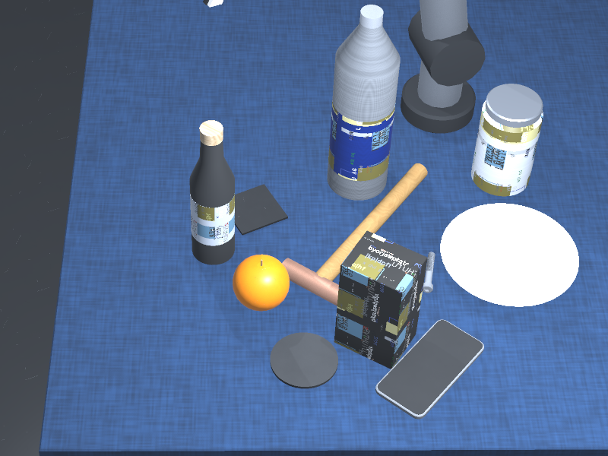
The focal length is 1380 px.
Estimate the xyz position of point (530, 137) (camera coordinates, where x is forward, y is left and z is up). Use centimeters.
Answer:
(194.3, -31.8, 12.8)

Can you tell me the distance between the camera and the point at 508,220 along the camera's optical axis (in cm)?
197.9

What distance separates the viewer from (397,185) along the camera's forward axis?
6.570ft

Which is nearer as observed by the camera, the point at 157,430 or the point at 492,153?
the point at 157,430

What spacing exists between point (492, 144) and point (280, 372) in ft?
1.499

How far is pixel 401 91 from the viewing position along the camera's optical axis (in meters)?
2.179

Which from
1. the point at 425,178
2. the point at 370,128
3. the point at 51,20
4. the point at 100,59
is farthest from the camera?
the point at 51,20

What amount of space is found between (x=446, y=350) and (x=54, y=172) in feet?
4.393

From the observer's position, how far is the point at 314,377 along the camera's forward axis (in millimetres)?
1788

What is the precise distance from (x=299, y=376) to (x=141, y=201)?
15.21 inches

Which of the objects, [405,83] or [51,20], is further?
[51,20]

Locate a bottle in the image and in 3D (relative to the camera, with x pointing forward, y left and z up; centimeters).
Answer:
(362, 109), at (188.3, -8.0, 16.2)

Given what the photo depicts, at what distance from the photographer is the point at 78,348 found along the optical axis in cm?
181.1

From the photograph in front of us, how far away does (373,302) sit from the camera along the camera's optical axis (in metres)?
1.733

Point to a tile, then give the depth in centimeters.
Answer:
(256, 210), 198.8 centimeters

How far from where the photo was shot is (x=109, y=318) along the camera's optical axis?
72.75 inches

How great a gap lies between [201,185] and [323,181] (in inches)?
10.92

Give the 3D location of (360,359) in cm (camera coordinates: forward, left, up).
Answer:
(181.5, -7.4, -17.3)

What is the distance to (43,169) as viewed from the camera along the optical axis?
2.923 metres
